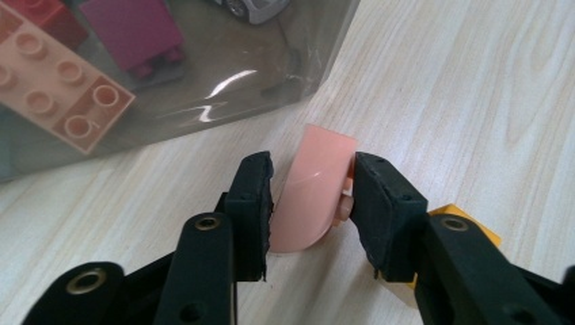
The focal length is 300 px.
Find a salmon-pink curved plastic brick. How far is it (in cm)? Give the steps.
Pixel: (308, 207)
Edges: (295, 251), (340, 135)
Apparent size = sqrt((340 - 295)^2 + (251 - 135)^2) = 124 px
Real size: about 4.3 cm
Distance = focal length * real size / apparent size = 300 * 4.3 / 124 = 10.4 cm
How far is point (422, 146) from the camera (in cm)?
14.0
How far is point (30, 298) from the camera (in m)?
0.118
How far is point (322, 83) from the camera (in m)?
0.151
